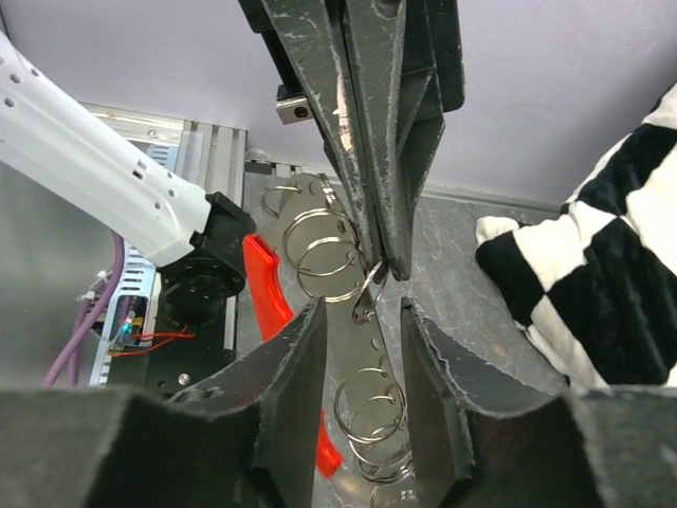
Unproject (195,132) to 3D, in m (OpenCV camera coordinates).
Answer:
(-0.206, -0.175, 0.674)

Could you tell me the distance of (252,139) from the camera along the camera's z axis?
0.713 meters

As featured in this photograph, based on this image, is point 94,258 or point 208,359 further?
point 94,258

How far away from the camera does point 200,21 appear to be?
57.4 centimetres

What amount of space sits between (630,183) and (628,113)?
259mm

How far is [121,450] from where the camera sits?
35 mm

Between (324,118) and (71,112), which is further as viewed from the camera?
(71,112)

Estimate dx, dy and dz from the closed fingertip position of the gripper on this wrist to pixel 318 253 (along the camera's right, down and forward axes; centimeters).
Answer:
(-1.4, -1.7, 0.3)

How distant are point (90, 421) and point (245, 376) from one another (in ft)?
0.176

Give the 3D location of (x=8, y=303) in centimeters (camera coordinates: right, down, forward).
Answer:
(-32.0, 4.8, 46.3)

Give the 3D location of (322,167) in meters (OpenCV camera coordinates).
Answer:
(-0.025, -0.137, 0.734)

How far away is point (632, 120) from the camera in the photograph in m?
0.733

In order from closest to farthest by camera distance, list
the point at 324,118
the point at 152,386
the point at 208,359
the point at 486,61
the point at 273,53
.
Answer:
the point at 324,118 < the point at 273,53 < the point at 152,386 < the point at 208,359 < the point at 486,61

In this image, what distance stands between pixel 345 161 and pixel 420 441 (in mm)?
81

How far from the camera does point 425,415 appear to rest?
0.306ft

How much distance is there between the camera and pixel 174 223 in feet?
1.224

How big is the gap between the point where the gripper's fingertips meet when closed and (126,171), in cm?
27.1

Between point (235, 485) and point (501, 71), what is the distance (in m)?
0.708

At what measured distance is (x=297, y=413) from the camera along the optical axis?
9.4 centimetres

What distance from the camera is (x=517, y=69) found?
64.9 centimetres

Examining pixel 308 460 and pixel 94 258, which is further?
pixel 94 258

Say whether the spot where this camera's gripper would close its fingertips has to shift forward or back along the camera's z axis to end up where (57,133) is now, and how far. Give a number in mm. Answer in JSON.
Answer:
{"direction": "forward", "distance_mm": 168}

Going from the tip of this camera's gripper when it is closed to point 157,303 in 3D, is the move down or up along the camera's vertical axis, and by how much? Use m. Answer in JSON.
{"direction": "down", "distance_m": 0.035}

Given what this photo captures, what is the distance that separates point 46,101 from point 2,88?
24mm

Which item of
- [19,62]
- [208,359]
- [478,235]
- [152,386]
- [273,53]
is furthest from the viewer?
[478,235]

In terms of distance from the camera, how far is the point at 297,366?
94 mm
